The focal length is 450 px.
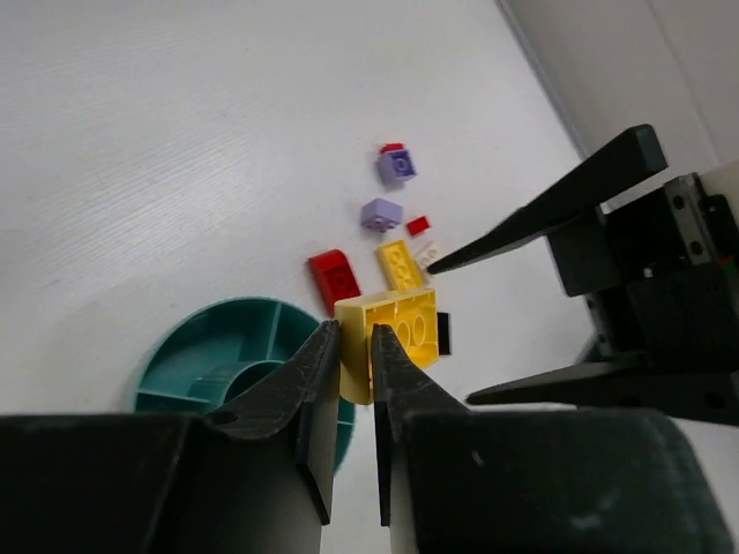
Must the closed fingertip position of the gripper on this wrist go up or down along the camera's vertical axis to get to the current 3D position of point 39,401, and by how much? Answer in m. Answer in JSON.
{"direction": "down", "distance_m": 0.064}

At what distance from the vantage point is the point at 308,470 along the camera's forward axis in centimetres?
7.7

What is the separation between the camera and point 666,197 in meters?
0.201

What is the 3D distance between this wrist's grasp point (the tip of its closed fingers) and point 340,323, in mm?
6

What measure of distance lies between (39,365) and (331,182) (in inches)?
11.51

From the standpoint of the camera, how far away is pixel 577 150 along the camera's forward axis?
0.735m

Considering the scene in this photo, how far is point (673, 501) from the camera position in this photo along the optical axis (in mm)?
30

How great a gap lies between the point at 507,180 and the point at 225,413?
60.7 centimetres

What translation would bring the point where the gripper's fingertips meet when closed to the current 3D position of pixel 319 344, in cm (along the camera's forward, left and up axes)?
(-3.1, 0.8, 0.0)

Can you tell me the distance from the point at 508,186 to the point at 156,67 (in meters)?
0.444

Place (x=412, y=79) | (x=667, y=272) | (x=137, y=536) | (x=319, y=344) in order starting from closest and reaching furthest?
(x=137, y=536) → (x=319, y=344) → (x=667, y=272) → (x=412, y=79)

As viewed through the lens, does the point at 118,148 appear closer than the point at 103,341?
No

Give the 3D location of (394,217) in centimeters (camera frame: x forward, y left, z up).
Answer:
(46.1, -2.2, 6.7)

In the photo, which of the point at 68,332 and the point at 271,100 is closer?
the point at 68,332

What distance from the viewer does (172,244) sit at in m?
0.371

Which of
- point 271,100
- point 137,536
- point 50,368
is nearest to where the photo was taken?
point 137,536

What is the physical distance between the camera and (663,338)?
20.1 cm

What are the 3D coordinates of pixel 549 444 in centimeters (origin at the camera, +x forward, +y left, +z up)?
(3.2, -1.3, -1.2)

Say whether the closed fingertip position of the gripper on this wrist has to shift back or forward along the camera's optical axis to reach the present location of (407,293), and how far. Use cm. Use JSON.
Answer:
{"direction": "forward", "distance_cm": 2.6}

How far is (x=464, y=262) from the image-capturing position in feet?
0.787

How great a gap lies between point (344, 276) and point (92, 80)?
26.4 cm

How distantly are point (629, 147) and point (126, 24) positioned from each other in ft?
1.341

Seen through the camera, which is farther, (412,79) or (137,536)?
(412,79)

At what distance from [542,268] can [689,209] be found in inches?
18.04

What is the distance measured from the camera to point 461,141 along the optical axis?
0.583 m

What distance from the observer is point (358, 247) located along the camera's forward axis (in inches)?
18.46

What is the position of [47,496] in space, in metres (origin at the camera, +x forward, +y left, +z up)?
(0.030, 0.022, -0.014)
